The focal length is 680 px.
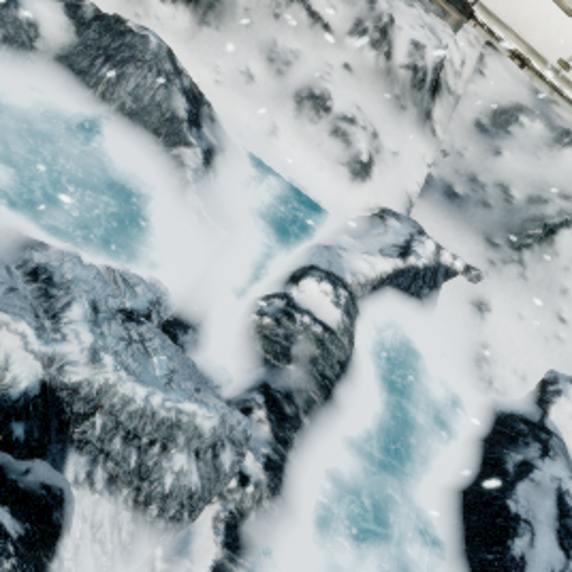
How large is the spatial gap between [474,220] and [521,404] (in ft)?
8.46

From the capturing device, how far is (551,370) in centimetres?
850

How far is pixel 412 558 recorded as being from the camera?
19.2ft

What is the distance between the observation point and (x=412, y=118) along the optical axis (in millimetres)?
9550

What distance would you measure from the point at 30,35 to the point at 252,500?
15.9 feet

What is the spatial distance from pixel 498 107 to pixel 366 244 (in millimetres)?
4502

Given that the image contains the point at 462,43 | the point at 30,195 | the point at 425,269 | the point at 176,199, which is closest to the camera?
the point at 30,195

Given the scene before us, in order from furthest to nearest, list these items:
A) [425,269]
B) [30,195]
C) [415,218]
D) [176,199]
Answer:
[415,218] > [425,269] > [176,199] > [30,195]

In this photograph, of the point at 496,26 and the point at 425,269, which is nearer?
the point at 425,269

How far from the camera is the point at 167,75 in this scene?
7.03 meters

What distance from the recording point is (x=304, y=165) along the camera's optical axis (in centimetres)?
822

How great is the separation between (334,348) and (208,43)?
4.10 m

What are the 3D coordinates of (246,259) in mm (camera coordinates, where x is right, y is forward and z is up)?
(-412, 6891, 235)

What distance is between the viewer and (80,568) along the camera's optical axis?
4080 millimetres

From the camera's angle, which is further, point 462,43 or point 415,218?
point 462,43

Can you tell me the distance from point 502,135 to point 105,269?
7.04 m

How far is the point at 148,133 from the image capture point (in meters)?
6.91

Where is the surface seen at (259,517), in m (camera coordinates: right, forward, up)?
(-0.21, 4.94, -1.74)

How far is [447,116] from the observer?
408 inches

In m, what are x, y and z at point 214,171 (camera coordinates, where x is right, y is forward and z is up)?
(-0.76, 7.19, 1.15)

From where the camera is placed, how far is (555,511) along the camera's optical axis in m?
6.48

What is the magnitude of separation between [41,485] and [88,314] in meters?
1.21

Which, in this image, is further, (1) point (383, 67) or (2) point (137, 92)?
(1) point (383, 67)
